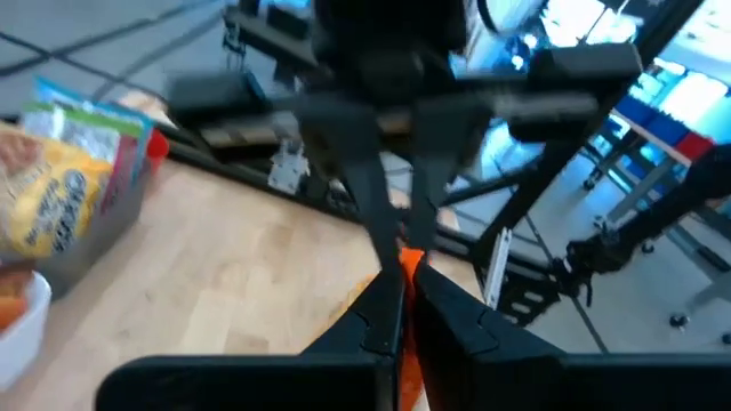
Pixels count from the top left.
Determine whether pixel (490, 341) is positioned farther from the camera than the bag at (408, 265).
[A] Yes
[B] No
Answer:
[B] No
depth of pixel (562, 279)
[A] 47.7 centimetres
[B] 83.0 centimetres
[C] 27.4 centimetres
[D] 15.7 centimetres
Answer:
[B] 83.0 centimetres
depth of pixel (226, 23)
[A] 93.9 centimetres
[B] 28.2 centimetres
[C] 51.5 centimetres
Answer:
[A] 93.9 centimetres
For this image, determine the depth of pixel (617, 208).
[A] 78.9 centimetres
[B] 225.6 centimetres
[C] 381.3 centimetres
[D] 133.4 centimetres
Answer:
[C] 381.3 centimetres
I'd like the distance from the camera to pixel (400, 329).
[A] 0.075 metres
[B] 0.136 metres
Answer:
[A] 0.075 metres
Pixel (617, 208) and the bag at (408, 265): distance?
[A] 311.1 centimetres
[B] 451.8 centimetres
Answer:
[B] 451.8 centimetres
